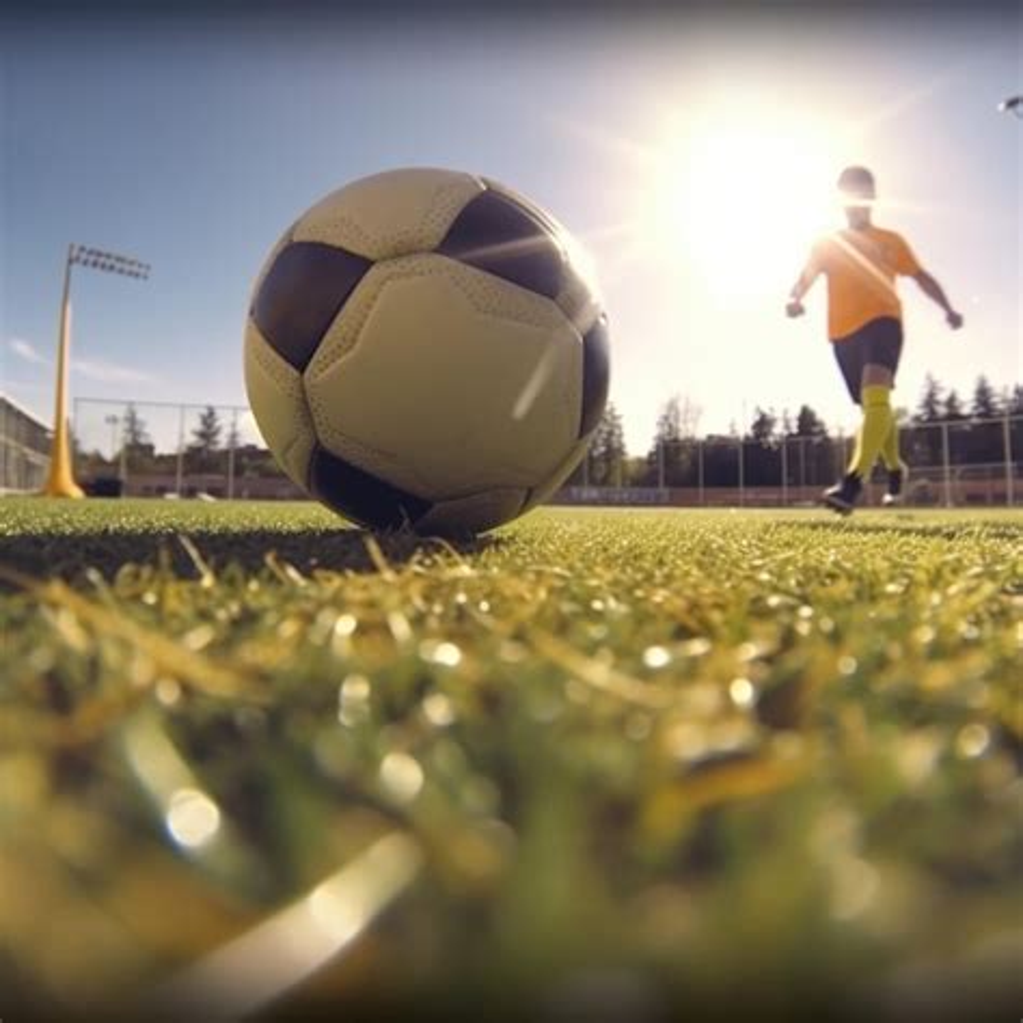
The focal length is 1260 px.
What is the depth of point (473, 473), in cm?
76.4
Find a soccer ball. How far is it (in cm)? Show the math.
Position in the image: (428, 350)
Edges: (320, 203), (536, 501)
Span in the image = √((536 − 320)² + (501 − 203)²) = 368 px
True span ≈ 22.0 cm
Distance = focal length × true span ÷ span in the image = 1260 × 22.0 ÷ 368 = 75.3 cm
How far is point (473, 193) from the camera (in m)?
0.76
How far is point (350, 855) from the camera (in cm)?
46.5
